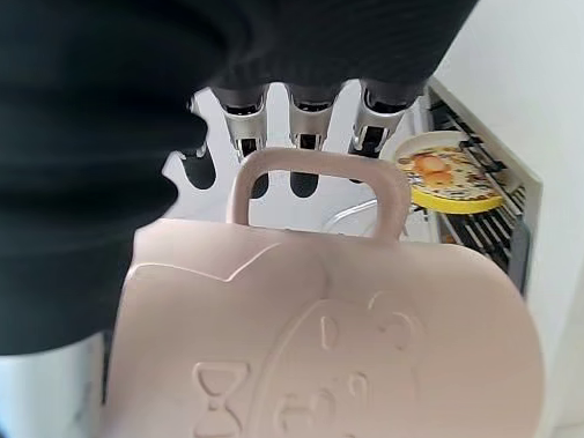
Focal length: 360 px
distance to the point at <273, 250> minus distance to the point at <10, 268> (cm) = 6.7
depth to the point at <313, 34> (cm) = 7.3
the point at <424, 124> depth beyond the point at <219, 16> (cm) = 67.2
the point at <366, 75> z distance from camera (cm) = 9.1
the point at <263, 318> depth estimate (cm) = 10.6
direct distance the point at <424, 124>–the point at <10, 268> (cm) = 76.2
